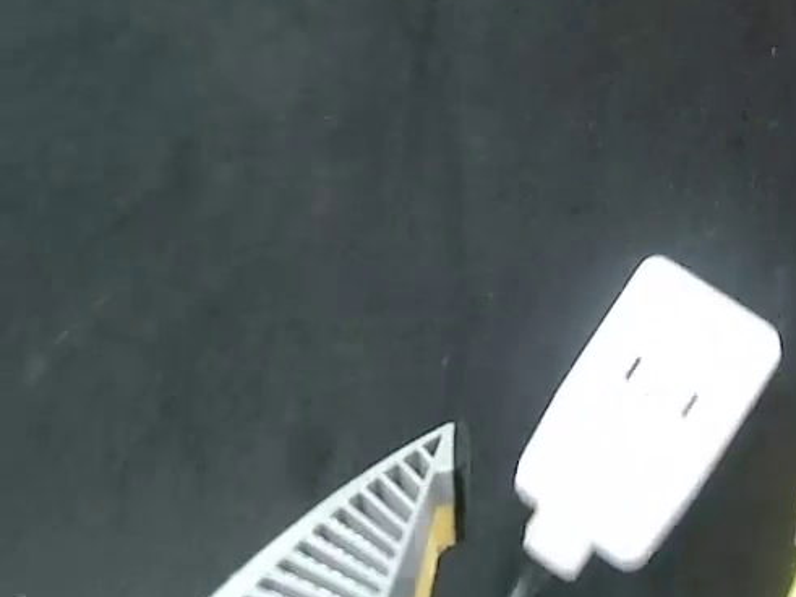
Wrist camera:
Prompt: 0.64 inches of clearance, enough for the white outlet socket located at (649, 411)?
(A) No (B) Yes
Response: A

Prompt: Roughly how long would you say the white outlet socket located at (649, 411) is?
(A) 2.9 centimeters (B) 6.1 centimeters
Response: B

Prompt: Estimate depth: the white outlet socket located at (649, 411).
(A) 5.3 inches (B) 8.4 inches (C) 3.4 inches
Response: A

